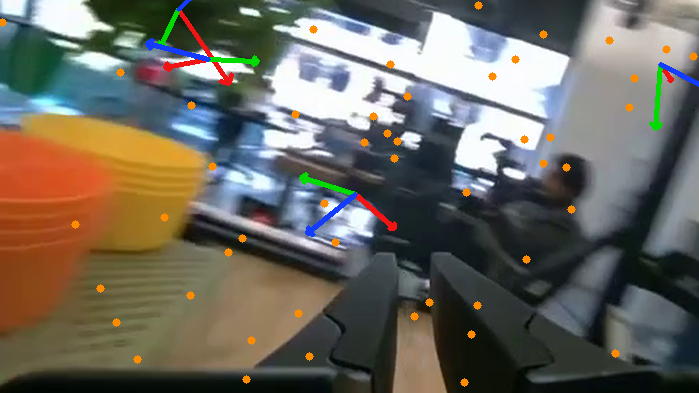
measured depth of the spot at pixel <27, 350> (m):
0.20
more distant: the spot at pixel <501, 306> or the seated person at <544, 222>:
seated person at <544, 222>
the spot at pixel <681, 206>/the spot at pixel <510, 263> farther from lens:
spot at pixel <681, 206>
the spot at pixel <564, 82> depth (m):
4.25
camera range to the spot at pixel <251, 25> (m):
0.42
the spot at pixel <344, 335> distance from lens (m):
0.07
